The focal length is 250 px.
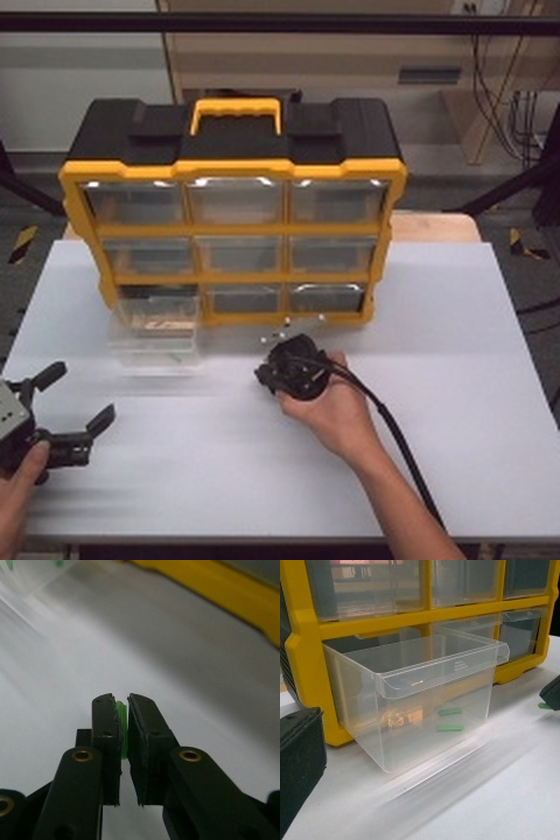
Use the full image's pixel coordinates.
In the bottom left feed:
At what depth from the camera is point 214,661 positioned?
150mm

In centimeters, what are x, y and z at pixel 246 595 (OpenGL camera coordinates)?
(5.4, 5.4, -14.1)

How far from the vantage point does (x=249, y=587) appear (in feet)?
0.466

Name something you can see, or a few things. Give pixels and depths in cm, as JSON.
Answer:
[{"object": "organizer", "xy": [260, 613], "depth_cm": 14.2}]

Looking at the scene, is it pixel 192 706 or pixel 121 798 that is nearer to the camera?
pixel 121 798

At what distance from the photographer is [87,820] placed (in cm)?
4.8

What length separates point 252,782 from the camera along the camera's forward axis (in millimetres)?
122

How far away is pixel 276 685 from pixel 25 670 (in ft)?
0.455

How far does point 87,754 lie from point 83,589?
140 mm

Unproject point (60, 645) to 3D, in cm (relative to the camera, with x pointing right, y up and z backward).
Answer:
(-4.9, 3.3, -15.0)

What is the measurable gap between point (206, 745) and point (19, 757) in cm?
9.2

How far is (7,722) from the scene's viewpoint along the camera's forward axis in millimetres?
127

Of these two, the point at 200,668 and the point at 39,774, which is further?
the point at 200,668

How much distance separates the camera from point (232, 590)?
145 millimetres

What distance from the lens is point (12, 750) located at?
0.120 meters

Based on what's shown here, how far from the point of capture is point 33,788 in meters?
0.114

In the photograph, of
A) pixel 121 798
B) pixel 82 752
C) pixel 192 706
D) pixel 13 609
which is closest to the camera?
pixel 82 752

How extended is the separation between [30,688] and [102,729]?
0.079m
